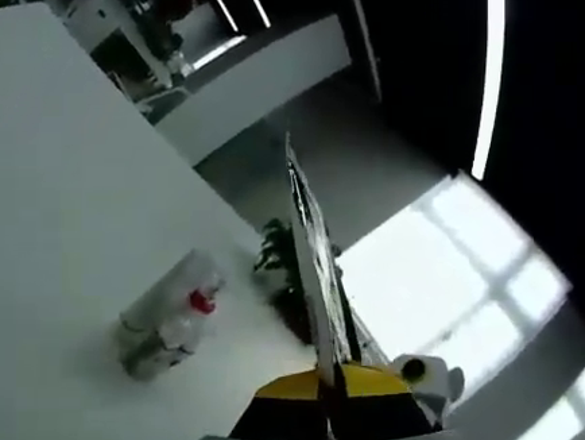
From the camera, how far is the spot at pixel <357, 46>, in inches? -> 122.6 in.
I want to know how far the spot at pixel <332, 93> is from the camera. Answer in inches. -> 150.2 in.
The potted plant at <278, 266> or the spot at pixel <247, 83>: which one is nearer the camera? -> The potted plant at <278, 266>.
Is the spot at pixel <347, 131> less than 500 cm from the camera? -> Yes.
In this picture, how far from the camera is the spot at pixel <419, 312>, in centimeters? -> 221.0 cm.
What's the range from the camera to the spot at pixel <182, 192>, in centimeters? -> 96.4 cm.
